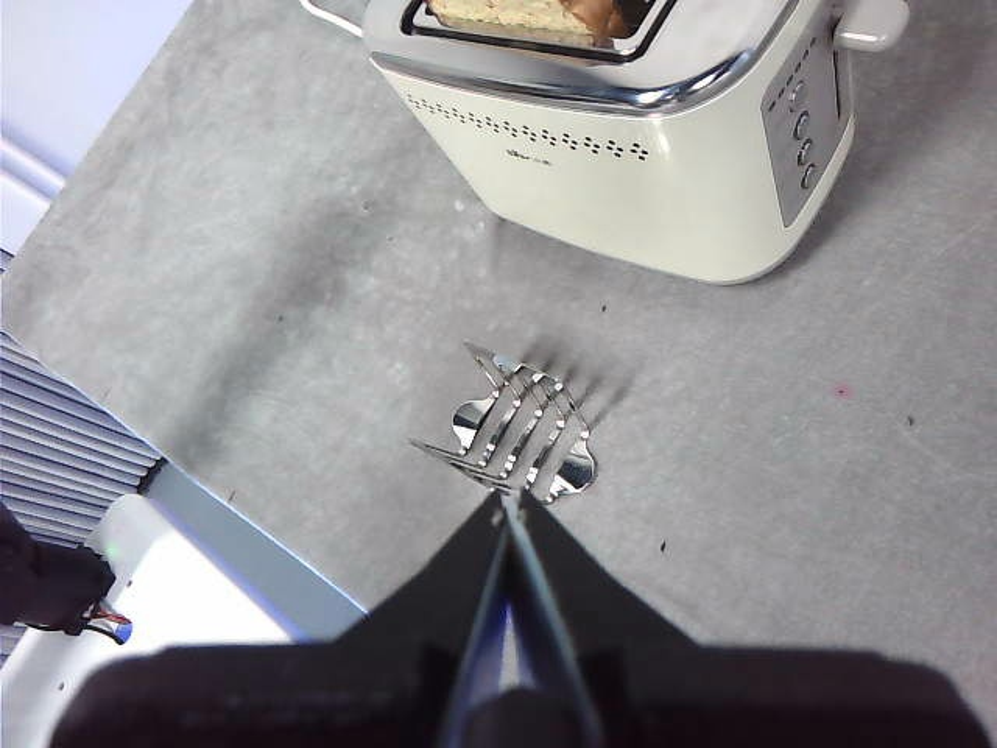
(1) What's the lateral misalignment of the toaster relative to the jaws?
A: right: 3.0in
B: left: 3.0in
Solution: A
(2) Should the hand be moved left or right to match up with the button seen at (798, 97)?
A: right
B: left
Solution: A
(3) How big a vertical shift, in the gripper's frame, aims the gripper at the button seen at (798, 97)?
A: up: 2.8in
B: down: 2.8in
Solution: A
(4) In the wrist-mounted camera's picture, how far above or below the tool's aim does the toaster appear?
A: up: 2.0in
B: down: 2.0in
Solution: A
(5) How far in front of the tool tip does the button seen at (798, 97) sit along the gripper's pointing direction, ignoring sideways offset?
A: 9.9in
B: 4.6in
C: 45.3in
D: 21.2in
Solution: A
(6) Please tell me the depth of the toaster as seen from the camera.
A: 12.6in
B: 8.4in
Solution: A
